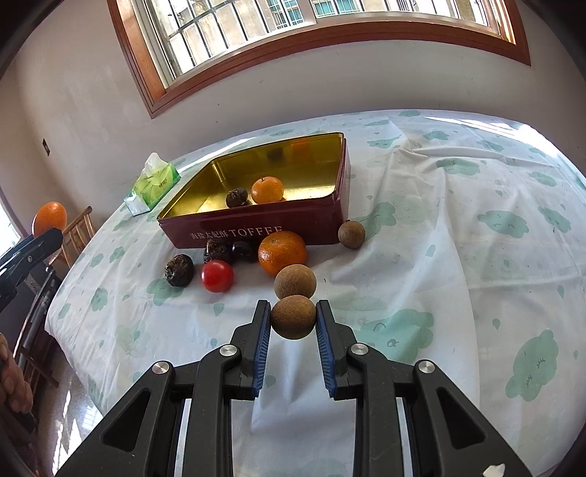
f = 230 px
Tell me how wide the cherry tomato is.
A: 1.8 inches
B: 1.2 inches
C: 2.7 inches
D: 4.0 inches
B
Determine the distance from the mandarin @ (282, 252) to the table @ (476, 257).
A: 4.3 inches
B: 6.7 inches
B
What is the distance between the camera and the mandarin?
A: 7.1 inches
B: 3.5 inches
A
